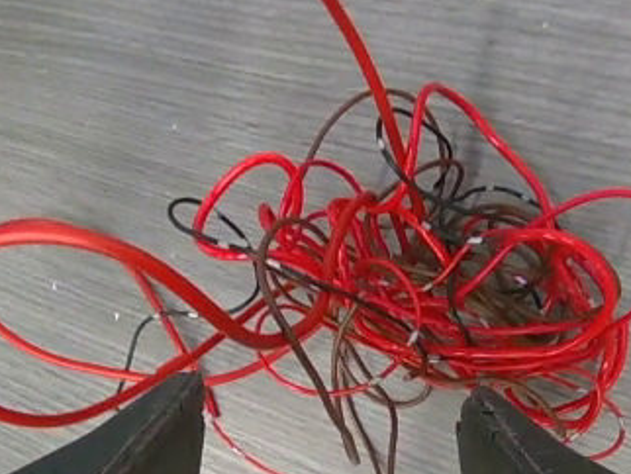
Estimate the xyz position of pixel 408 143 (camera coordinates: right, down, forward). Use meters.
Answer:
(0.028, -0.028, 0.236)

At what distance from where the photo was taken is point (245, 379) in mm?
280

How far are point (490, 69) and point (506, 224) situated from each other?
50mm

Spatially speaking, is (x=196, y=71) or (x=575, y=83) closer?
(x=575, y=83)

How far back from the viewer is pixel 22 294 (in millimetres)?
329

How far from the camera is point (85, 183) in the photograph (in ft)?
1.04

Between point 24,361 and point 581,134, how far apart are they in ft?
0.79

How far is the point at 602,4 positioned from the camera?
0.24m

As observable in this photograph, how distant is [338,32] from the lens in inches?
10.80

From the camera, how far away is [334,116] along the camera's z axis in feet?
0.89

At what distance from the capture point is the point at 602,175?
0.764 feet

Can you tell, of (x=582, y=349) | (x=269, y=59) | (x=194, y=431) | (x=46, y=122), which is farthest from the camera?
(x=46, y=122)

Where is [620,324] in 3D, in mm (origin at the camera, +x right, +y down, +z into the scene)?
(86, 25, 212)

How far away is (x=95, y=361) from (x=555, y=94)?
20.1 centimetres

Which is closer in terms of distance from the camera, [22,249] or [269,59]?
[269,59]

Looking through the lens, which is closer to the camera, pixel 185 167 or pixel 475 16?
pixel 475 16

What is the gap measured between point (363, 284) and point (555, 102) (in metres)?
0.09

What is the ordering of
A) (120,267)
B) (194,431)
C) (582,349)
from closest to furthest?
(194,431) < (582,349) < (120,267)

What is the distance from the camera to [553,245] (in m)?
0.21

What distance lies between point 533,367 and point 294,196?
3.91 inches

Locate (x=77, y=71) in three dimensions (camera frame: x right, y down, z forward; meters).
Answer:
(-0.097, -0.067, 0.323)

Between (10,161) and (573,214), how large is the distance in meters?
0.23

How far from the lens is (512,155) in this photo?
0.24 m
